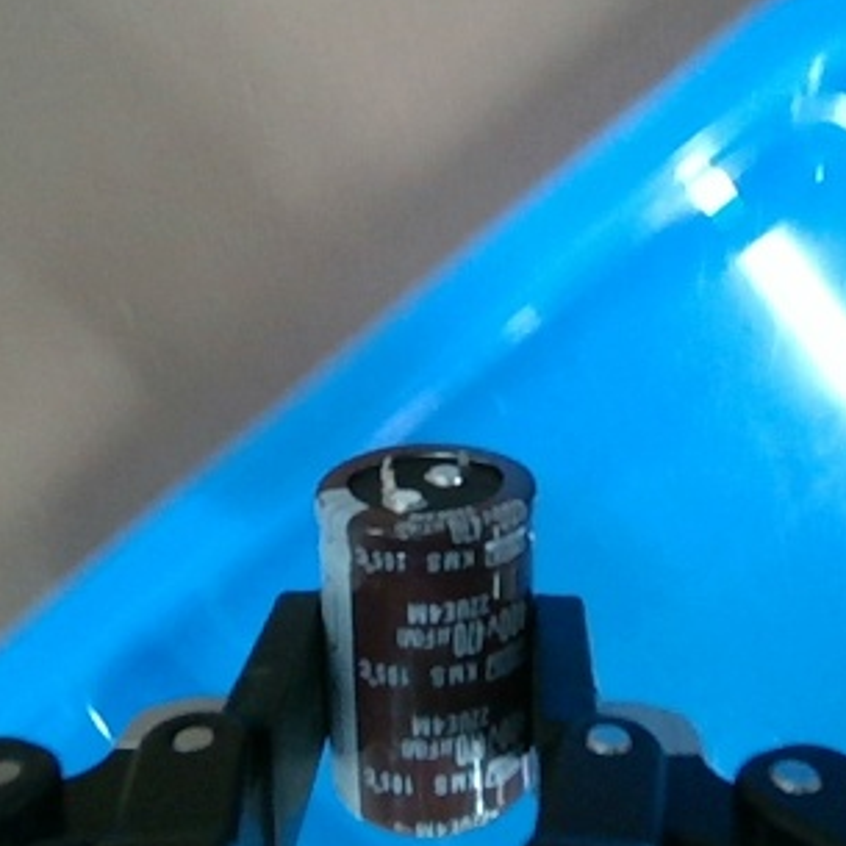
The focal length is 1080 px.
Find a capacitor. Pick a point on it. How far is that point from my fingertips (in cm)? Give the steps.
Where the fingertips would meet: pixel (426, 695), depth ≈ 16.4 cm
Capacitor: pixel (425, 633), depth ≈ 13.0 cm
Ahead = object depth - fingertip depth = 13.0 - 16.4 = -3.4 cm
Right of the fingertips ≈ 0.2 cm
Down from the fingertips ≈ -2.0 cm
Distance = sqrt(ahead^2 + right^2 + down^2) = sqrt((-3.4)^2 + 0.2^2 + (-2.0)^2) = 3.9 cm
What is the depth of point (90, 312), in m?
0.222
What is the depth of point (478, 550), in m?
0.131
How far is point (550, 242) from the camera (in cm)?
18.6
